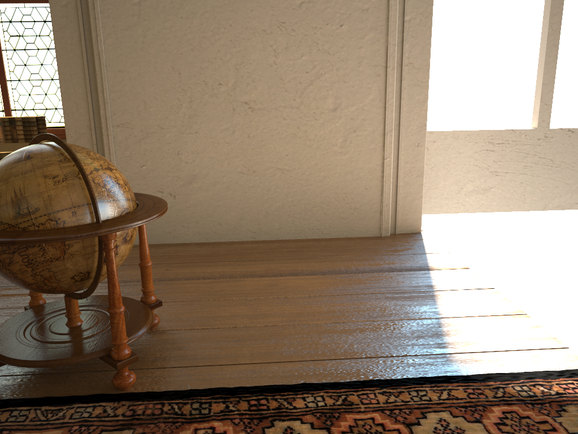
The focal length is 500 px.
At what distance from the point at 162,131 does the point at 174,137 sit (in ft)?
0.44

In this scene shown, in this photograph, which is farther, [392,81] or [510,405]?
[392,81]

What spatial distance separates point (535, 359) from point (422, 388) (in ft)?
2.85

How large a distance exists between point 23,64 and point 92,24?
155 centimetres

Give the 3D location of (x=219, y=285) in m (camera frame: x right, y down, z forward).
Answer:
(-0.62, 0.52, 4.48)

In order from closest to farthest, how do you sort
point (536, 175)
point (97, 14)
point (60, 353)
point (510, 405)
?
1. point (510, 405)
2. point (60, 353)
3. point (97, 14)
4. point (536, 175)

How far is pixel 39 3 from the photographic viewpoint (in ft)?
19.4

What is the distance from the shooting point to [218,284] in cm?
449

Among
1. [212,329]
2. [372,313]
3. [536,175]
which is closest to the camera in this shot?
[212,329]

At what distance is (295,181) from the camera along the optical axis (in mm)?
5695

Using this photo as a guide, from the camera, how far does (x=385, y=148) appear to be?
566cm

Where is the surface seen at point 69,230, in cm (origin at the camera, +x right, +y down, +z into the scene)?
(-112, 2, 256)

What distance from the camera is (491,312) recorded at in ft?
12.6

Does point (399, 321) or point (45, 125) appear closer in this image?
point (399, 321)

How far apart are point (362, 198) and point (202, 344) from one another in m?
3.02

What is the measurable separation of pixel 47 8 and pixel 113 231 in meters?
4.68

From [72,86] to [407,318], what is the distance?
420cm

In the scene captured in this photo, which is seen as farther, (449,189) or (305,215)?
(449,189)

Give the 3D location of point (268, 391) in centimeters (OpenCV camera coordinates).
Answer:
(-12, 92, 280)

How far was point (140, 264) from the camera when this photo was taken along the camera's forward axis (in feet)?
11.6

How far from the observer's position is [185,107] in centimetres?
541

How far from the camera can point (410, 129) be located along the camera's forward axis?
5.73 m

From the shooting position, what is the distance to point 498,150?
6.79m
